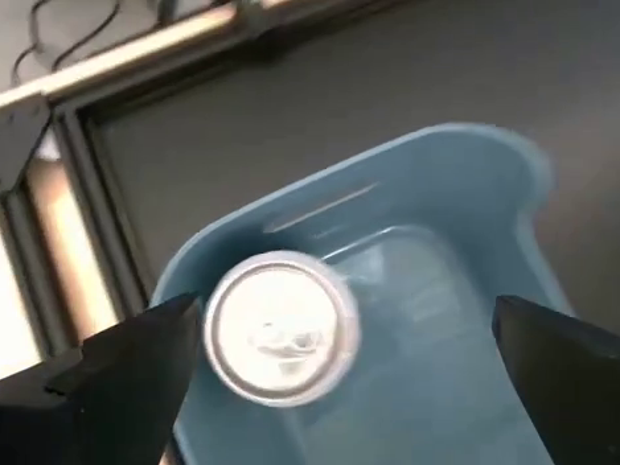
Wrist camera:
> How far does the blue bin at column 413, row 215 lie from the point of view of this shot?
A. 527 millimeters
B. 286 millimeters
C. 155 millimeters
B
> sideways move needed to align with the blue bin?
A. 58 millimeters left
B. 58 millimeters right
B
